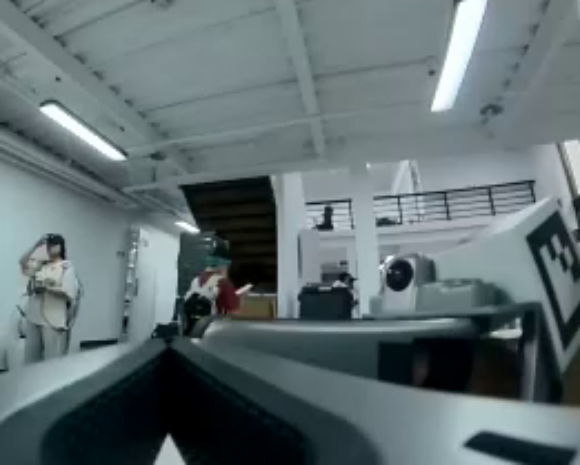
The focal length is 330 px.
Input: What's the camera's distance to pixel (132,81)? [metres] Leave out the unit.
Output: 2.5
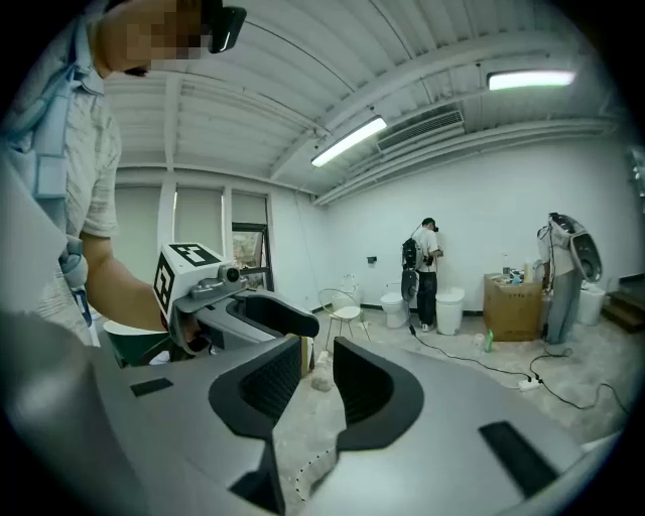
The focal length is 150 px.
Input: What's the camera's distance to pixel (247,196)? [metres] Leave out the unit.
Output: 2.7
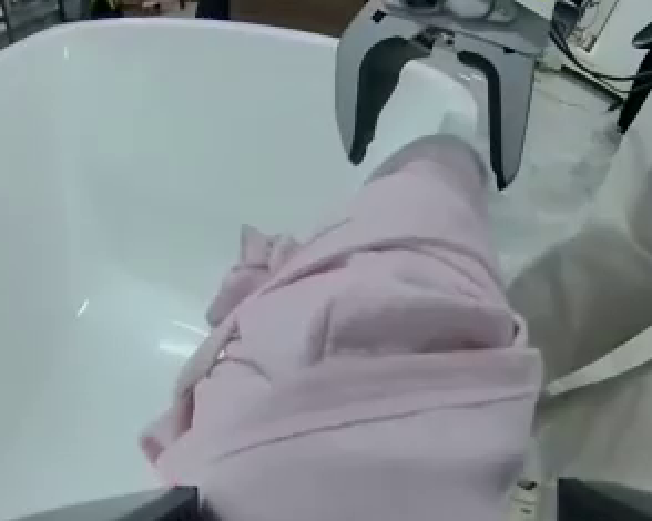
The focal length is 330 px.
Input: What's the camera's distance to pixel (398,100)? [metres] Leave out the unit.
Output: 0.4
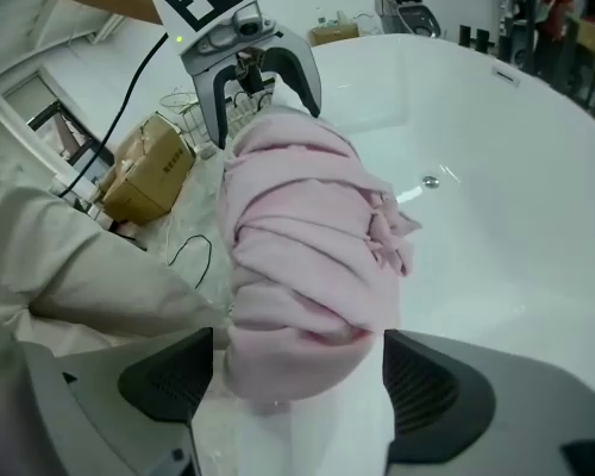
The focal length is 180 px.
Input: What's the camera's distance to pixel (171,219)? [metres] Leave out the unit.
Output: 1.3
